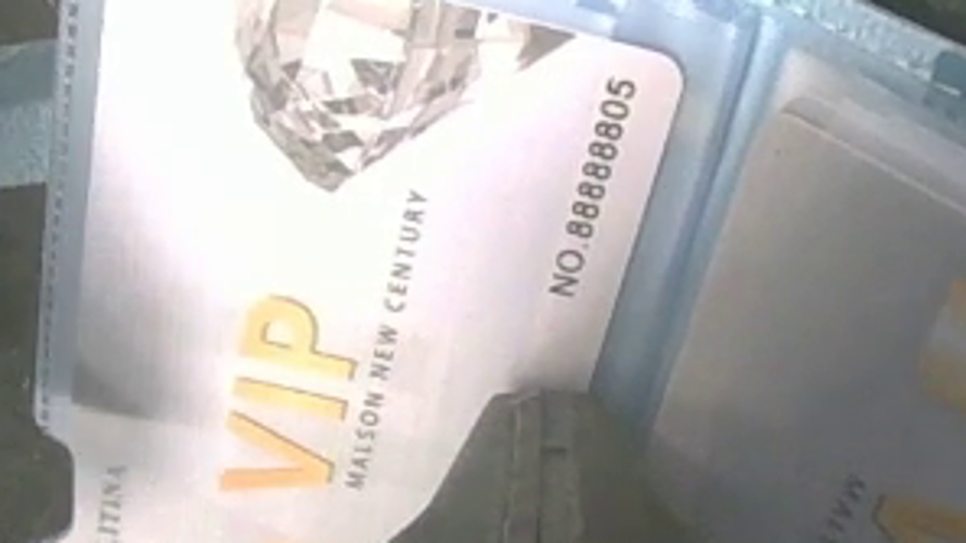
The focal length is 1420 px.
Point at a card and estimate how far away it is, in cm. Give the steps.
Pixel: (375, 147)
Opposite edges: (77, 268), (563, 390)
Size in pixels = √((563 − 77)² + (390 − 268)²) = 501 px
True size ≈ 5.3 cm
Depth = focal length × true size ÷ size in pixels = 1420 × 5.3 ÷ 501 = 15.0 cm
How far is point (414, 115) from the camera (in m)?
0.137
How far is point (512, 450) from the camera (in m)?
0.122
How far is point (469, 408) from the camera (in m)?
0.149
